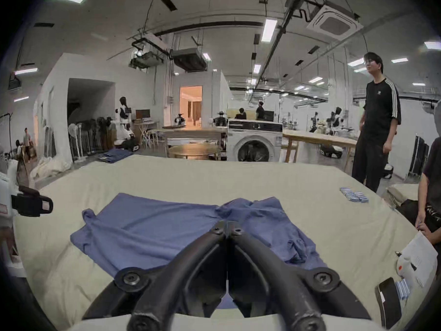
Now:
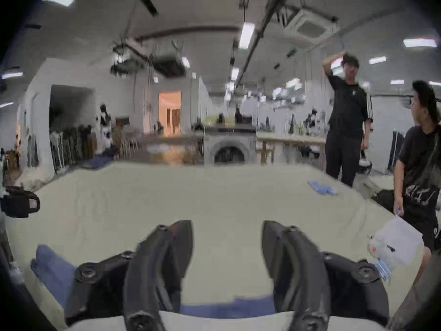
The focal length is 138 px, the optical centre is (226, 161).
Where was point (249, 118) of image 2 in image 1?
[271, 113]
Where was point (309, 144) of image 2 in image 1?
[334, 143]
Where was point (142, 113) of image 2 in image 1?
[162, 106]
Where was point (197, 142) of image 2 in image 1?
[220, 136]
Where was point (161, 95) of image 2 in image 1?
[182, 89]
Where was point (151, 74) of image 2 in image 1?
[172, 68]
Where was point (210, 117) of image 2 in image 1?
[231, 111]
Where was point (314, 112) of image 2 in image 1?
[338, 111]
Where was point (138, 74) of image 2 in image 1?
[158, 68]
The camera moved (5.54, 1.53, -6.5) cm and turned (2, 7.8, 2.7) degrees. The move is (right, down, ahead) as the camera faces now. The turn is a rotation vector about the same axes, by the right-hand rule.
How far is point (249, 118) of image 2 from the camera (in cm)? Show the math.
Same point in image 1: (271, 113)
Lens distortion: small
Without the rotation = (271, 113) rotated by (-2, -7.8, -2.7) degrees = (249, 118)
Parallax in x = 249 - 249 = 0 px, too small to triangulate
Depth by eye ~ 783.1 cm
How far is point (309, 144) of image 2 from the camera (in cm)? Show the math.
Same point in image 1: (334, 143)
Lens distortion: too large to triangulate
Depth by eye ~ 155.9 cm
